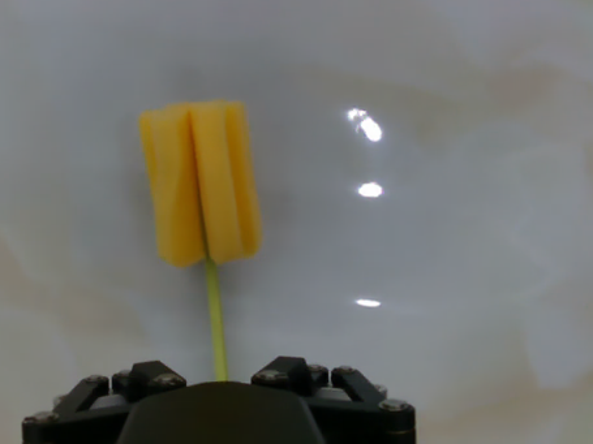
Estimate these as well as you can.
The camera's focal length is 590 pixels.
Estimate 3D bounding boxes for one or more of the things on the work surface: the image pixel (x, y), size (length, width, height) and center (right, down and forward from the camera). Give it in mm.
yellow sponge brush: [198, 155]; [121, 48, 48]; [-41, 9, 274] mm

